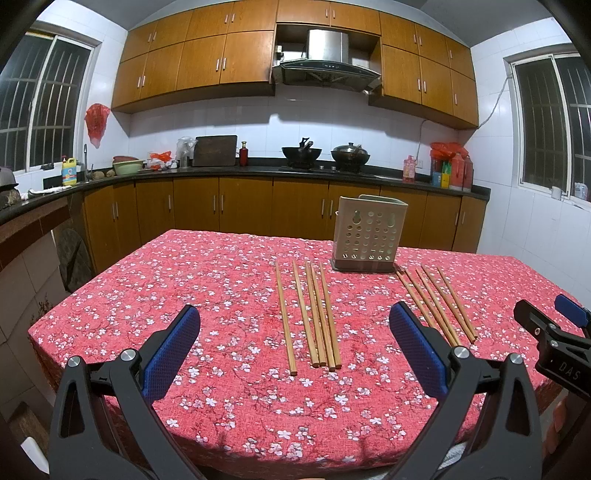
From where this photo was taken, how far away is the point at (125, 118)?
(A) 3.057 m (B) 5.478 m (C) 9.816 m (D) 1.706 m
(D)

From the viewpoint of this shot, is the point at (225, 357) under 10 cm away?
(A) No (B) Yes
(A)

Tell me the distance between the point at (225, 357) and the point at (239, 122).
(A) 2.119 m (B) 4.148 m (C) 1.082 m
(A)

